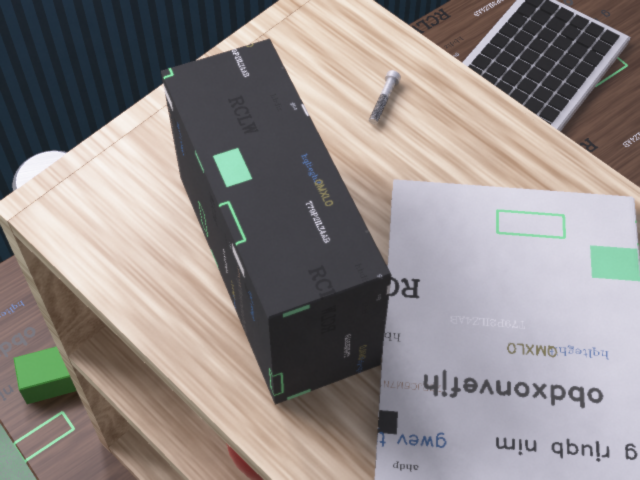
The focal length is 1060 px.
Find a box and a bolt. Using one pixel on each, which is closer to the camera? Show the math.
Box: at (278, 220), depth ≈ 50.1 cm
Bolt: at (384, 95), depth ≈ 65.7 cm
Depths: 50.1 < 65.7
Answer: box
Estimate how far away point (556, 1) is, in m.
1.20
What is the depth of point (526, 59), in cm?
115.1
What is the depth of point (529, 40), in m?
1.17
